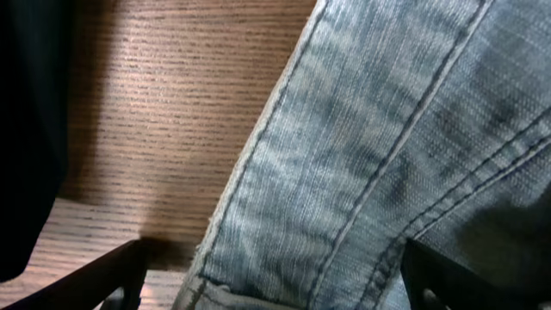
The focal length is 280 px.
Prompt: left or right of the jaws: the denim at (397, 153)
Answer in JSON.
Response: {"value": "right"}

